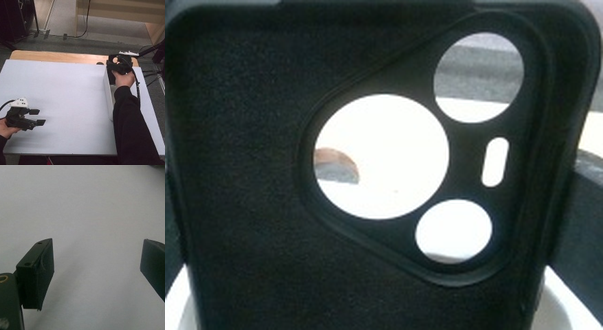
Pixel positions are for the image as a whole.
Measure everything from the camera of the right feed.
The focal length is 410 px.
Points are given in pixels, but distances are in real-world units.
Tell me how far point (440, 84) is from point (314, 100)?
1.283m

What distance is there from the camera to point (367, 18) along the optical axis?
2.92 inches

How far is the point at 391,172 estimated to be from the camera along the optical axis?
0.872 feet

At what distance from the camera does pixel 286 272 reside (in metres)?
0.089

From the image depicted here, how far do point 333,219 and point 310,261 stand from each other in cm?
1.1

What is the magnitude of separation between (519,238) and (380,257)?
0.030m

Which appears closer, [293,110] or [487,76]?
[293,110]

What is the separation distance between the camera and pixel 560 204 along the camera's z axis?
9.1 centimetres

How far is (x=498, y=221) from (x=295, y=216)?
44 mm

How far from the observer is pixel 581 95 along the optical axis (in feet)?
0.273

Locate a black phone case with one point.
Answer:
(374, 191)

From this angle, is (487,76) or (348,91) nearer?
(348,91)

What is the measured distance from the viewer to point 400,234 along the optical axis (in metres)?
0.090

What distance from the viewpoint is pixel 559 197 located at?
0.090m

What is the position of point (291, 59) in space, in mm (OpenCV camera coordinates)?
(-17, -20, 75)

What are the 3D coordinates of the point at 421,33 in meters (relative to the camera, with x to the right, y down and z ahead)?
(0.007, -0.024, 0.076)

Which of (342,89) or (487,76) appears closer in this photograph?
(342,89)

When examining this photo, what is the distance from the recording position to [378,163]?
27.0 centimetres
